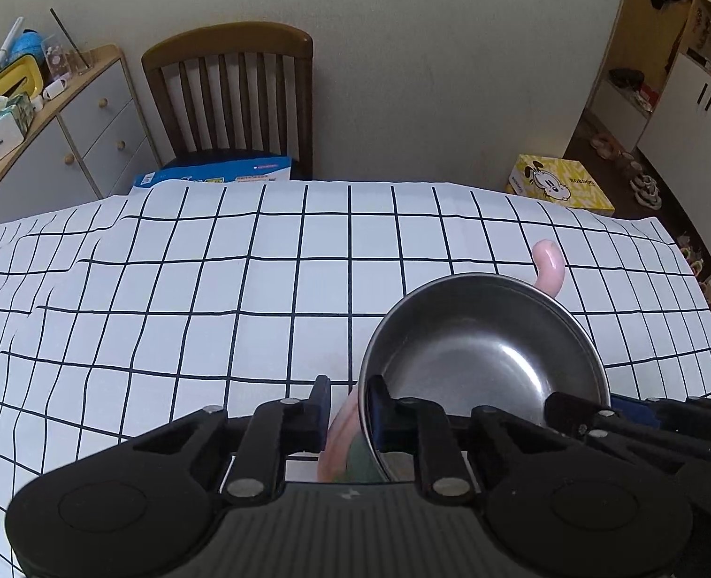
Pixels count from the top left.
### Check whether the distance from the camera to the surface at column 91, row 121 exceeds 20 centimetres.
Yes.

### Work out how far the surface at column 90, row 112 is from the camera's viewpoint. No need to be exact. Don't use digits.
Fifty-four centimetres.

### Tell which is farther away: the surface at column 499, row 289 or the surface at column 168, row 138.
The surface at column 168, row 138.

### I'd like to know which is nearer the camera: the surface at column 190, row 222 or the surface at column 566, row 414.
The surface at column 566, row 414.

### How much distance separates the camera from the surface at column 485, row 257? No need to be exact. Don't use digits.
Twenty-six centimetres.

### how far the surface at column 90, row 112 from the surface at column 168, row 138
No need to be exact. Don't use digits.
Twenty-eight centimetres.

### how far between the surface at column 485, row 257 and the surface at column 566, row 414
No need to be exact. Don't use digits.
Sixteen centimetres.

